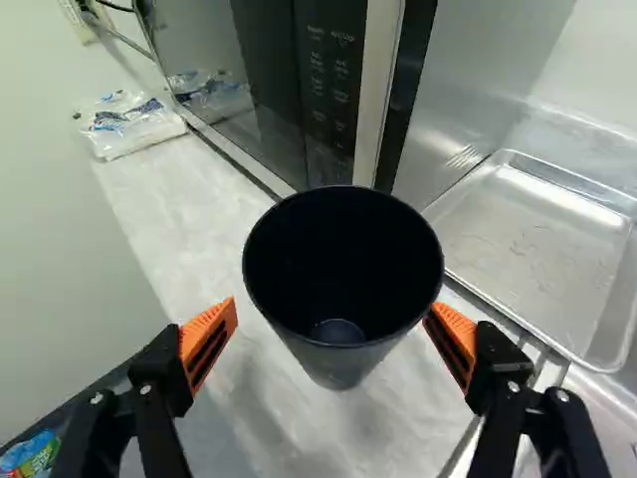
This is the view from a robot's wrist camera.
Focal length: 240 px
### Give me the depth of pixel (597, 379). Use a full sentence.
Seen from the camera, pixel (597, 379) lies at a depth of 8.7 in.

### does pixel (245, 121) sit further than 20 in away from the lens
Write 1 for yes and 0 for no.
0

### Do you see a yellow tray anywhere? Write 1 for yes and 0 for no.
0

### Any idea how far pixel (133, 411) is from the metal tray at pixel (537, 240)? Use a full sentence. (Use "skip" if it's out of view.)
The vector from pixel (133, 411) to the metal tray at pixel (537, 240) has a length of 17.3 in.

